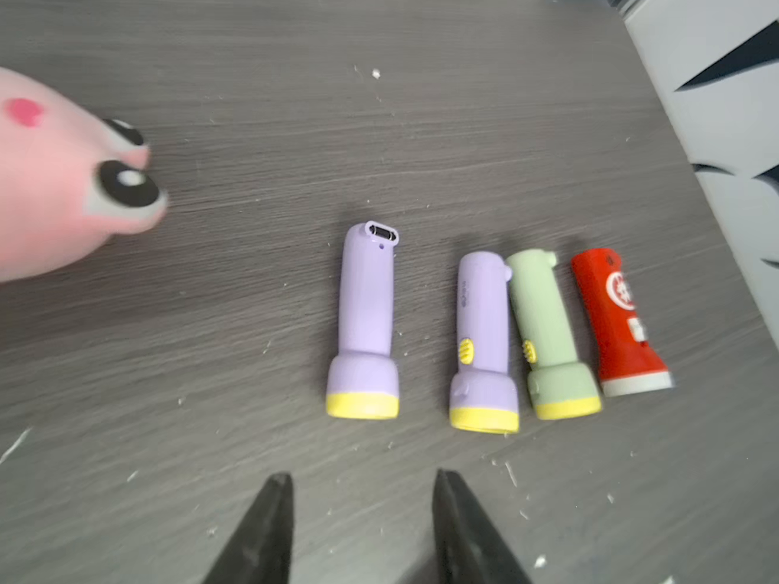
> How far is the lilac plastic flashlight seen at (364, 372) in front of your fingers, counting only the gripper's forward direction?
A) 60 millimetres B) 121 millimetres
B
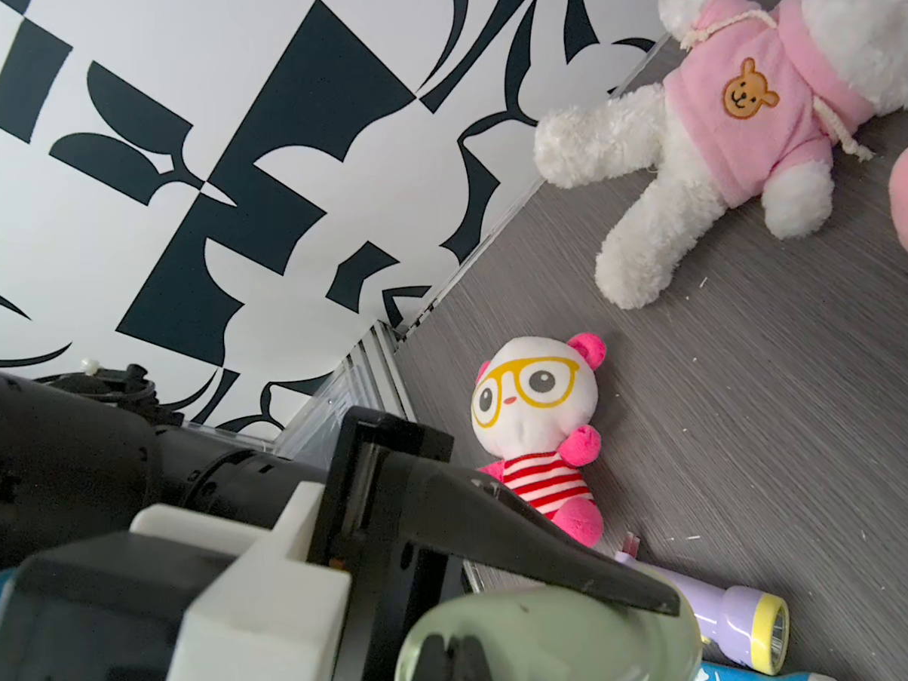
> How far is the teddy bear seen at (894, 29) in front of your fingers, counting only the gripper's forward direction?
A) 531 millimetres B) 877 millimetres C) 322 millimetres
C
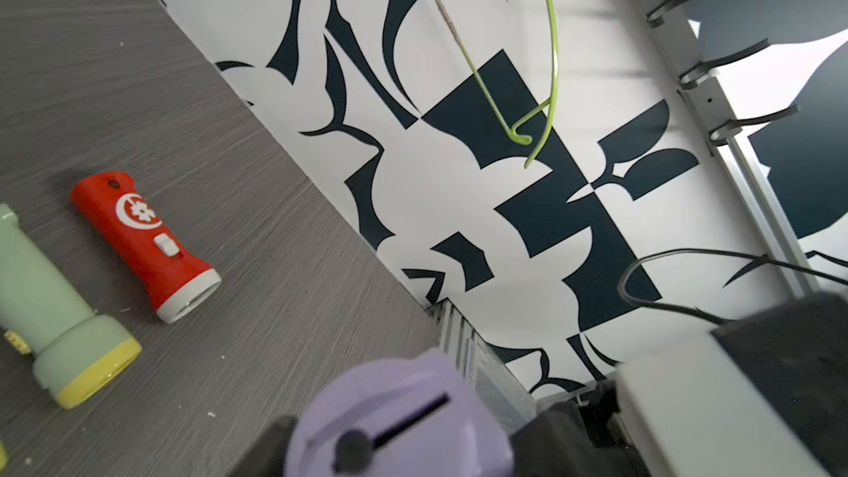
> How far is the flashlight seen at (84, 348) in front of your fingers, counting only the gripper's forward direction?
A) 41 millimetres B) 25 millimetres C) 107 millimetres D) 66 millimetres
C
